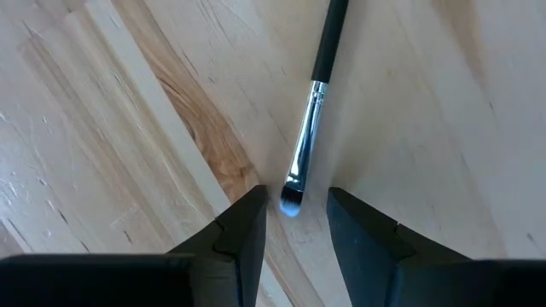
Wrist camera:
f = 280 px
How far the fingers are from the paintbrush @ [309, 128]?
3.1 cm
